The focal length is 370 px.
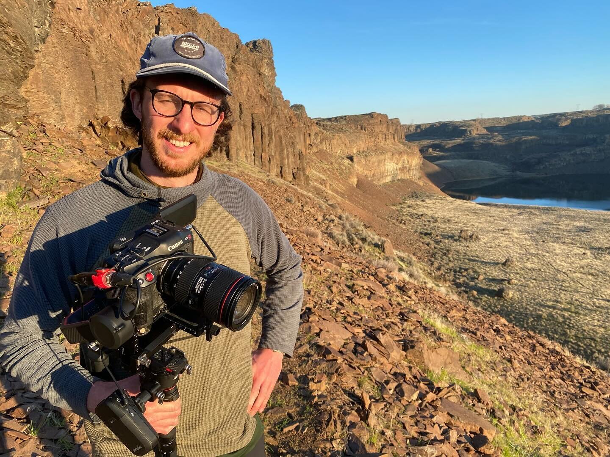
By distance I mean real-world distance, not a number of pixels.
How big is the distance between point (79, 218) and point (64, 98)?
12.9 meters

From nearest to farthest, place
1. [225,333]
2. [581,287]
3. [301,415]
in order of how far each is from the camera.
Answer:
[225,333]
[301,415]
[581,287]

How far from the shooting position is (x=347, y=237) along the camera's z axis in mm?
16766

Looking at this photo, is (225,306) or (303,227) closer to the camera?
(225,306)

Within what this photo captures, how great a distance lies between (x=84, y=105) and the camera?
12742mm

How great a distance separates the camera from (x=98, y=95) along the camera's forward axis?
13.4m

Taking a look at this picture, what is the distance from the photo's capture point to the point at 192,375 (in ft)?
5.65

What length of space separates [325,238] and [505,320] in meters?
6.59

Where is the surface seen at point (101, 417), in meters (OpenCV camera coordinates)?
(-0.68, 0.63, 1.23)

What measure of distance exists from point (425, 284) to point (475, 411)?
8.79 m

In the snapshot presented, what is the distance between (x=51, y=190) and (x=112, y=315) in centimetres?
797

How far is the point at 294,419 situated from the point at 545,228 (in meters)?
39.6

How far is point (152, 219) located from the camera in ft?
5.16

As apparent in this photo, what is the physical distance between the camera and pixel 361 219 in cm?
2908

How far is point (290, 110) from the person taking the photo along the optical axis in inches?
1480

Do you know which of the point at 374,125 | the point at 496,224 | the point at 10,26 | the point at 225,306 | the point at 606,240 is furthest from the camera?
the point at 374,125

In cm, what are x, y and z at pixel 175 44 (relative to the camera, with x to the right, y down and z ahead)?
(-59, -84, 168)

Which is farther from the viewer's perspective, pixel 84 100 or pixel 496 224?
pixel 496 224

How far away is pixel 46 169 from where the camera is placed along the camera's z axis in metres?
8.12

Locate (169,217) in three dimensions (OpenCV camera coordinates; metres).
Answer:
(-0.54, -0.04, 1.46)

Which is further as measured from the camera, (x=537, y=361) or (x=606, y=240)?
(x=606, y=240)

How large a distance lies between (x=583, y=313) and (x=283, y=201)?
45.4 ft

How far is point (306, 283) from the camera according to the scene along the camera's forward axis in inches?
277
